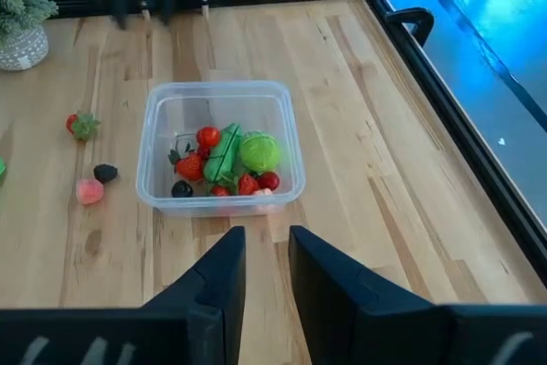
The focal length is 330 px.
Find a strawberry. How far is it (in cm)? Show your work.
Position in the image: (82, 125)
Edge pixels: (72, 133), (93, 115)
Span in the image = sqrt((93 - 72)**2 + (133 - 115)**2) = 28 px
Physical span ~ 3.5 cm
Distance = focal length * physical span / span in the image = 330 * 3.5 / 28 = 41.2 cm
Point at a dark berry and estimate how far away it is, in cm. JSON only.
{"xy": [104, 171], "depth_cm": 39.0}
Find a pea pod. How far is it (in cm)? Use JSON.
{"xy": [224, 153], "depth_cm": 38.6}
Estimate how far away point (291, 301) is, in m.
0.331
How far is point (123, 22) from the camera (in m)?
0.583
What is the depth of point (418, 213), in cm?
38.7
